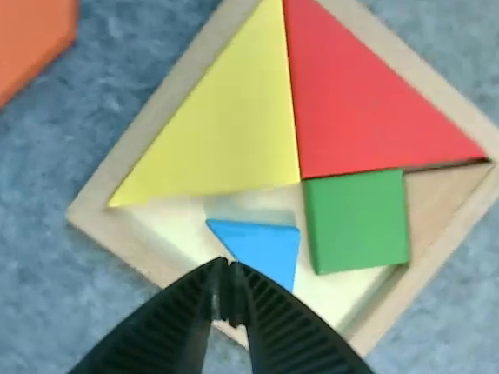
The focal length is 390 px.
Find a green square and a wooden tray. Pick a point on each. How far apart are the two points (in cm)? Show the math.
Green square: pixel (355, 220), depth ≈ 14.0 cm
Wooden tray: pixel (440, 201), depth ≈ 14.3 cm
Difference across the image ≈ 3.2 cm
Depth difference = 14.3 - 14.0 = 0.3 cm
Total distance = √(difference across the image² + depth difference²) = √(3.2² + 0.3²) = 3.2 cm
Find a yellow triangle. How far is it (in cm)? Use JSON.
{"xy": [227, 135], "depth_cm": 13.5}
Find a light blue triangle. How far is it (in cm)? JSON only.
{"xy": [262, 243], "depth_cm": 14.4}
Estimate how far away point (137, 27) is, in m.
0.138
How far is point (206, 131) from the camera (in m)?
0.134
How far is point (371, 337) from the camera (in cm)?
14.8
